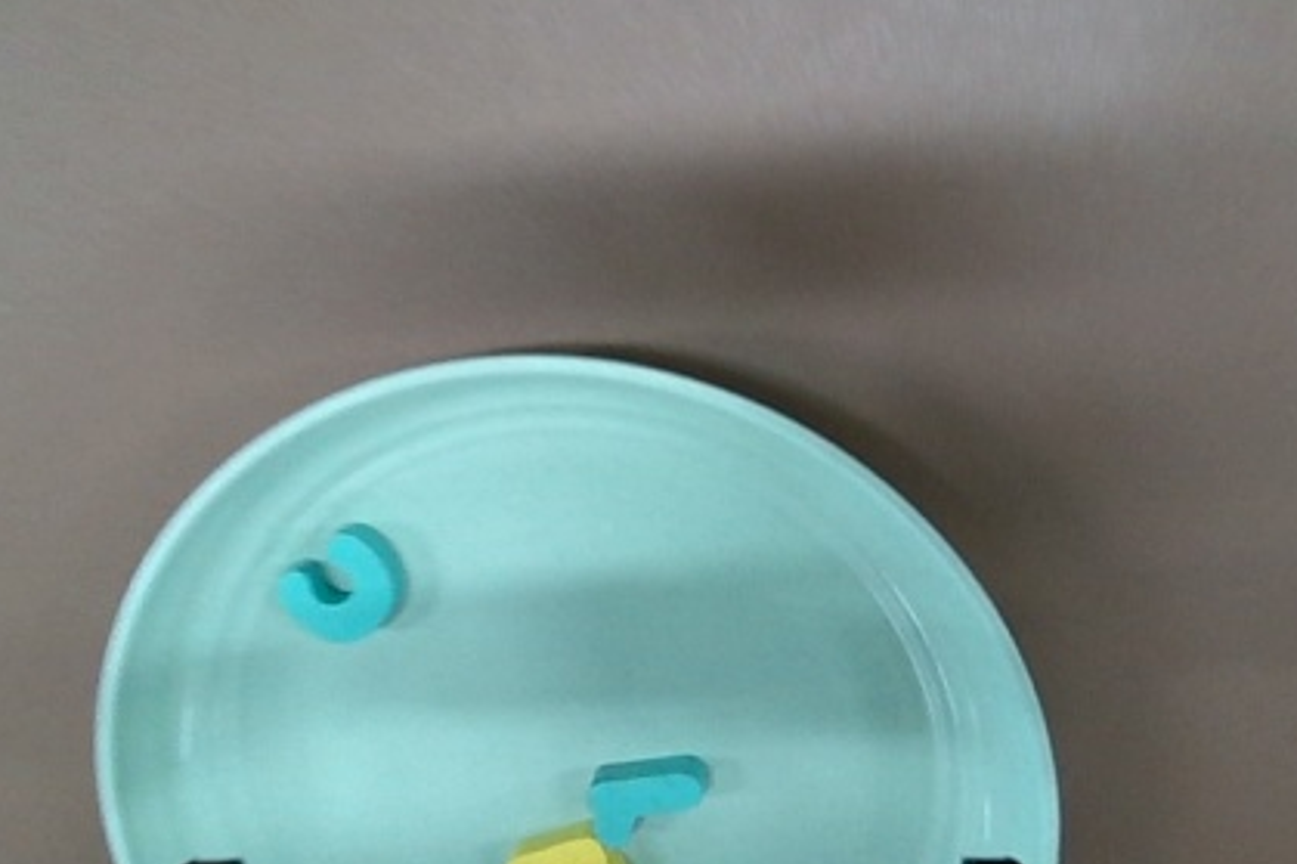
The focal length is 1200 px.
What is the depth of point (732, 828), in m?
0.26
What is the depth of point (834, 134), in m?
0.22
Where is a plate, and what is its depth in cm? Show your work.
Position in the image: (651, 571)
Edge pixels: (100, 758), (1050, 758)
Apparent size = 1050 - 100 = 950 px
Real size ≈ 19.2 cm
Distance = focal length * real size / apparent size = 1200 * 19.2 / 950 = 24.3 cm
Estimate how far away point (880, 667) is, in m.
0.24
